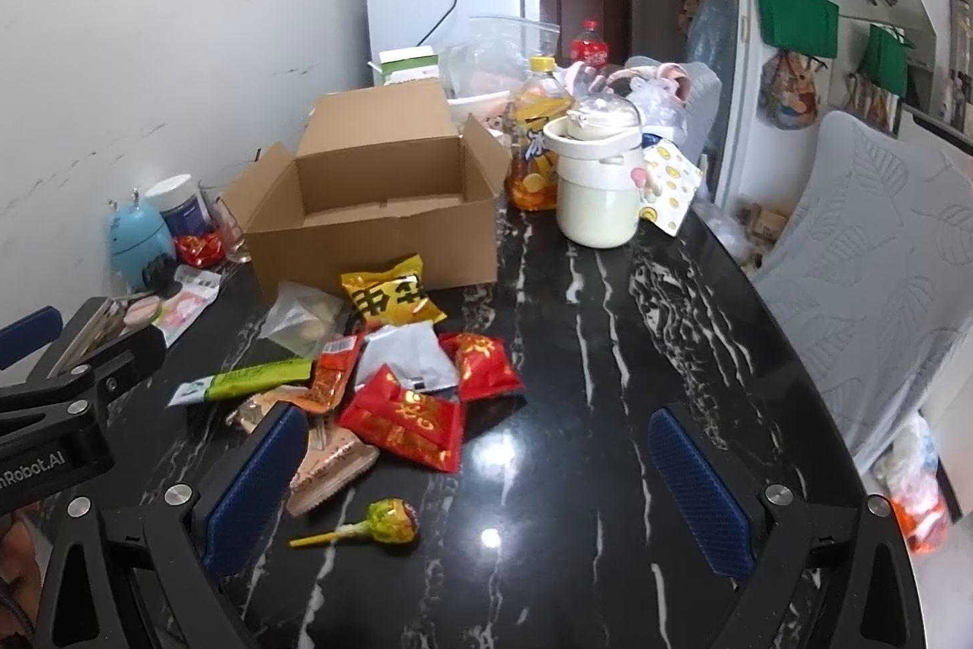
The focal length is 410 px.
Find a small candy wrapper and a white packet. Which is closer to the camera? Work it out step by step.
Small candy wrapper: pixel (418, 427), depth ≈ 24.2 cm
White packet: pixel (411, 348), depth ≈ 29.4 cm
Depths: 24.2 < 29.4
Answer: small candy wrapper
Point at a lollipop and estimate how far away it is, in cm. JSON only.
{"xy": [392, 521], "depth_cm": 18.5}
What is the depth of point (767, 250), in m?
1.635
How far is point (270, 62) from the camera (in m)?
0.714
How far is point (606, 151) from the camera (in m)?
0.367
